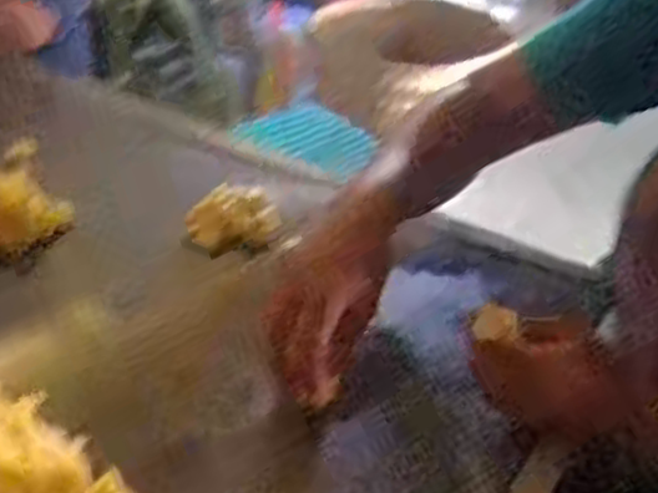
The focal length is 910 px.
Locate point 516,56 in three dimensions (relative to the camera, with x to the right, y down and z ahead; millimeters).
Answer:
(162, -165, 791)

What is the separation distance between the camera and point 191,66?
2297mm

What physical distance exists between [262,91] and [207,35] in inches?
8.33

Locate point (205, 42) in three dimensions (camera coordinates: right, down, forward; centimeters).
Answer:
(-31.4, -51.6, 228.2)

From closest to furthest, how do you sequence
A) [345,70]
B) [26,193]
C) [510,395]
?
[510,395] → [26,193] → [345,70]

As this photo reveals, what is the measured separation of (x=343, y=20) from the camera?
2.12 m

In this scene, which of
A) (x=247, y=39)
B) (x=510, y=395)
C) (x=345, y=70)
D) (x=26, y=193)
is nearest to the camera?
(x=510, y=395)

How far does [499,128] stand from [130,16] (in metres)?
1.64

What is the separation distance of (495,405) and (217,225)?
0.28m

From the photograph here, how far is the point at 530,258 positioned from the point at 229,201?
258 millimetres

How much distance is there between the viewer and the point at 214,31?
2.28m

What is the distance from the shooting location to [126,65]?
225.0 cm

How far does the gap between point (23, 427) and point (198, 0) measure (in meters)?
1.84

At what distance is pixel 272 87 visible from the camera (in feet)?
7.83

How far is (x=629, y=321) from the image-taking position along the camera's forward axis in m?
0.82

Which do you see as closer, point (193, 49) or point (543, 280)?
point (543, 280)

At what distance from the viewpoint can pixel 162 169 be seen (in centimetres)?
106.5

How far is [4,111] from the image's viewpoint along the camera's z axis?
1.07m

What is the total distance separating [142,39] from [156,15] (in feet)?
0.22

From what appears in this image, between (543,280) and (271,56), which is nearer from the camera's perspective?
(543,280)

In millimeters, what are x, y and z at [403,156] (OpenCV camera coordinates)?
(54, -66, 664)

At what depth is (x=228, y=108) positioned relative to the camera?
2372 mm
